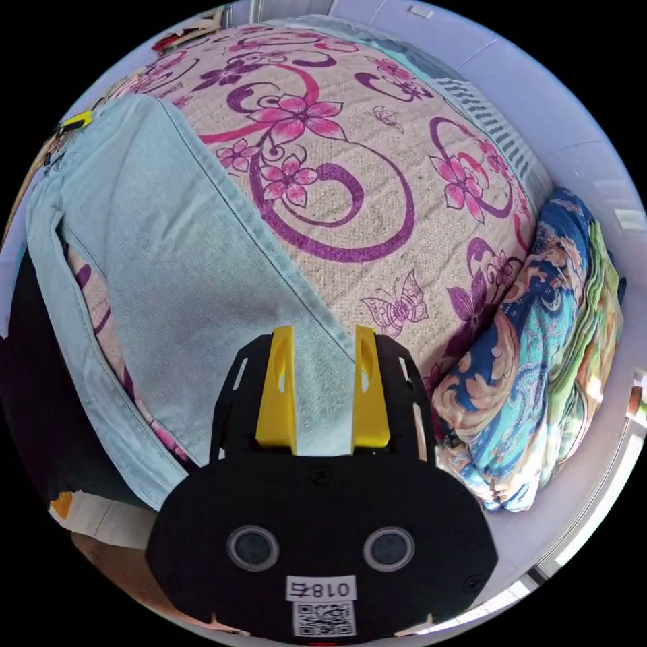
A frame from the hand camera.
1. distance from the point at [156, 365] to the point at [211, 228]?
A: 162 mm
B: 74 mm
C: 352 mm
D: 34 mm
A
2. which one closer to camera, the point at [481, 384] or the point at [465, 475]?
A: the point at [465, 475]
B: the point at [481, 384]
B
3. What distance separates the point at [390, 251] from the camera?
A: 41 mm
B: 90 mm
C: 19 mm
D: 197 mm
D
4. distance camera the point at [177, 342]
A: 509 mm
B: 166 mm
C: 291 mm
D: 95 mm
B
